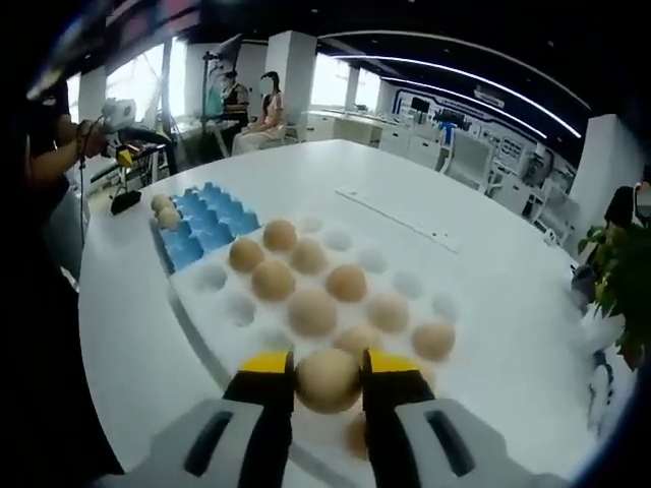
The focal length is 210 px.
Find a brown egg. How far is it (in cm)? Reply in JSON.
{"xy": [272, 280], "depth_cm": 19.8}
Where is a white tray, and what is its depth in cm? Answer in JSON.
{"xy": [238, 325], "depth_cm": 17.1}
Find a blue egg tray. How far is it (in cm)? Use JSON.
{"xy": [216, 218], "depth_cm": 29.4}
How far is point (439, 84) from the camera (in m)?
4.564
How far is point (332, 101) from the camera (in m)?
5.054
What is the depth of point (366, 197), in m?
0.473
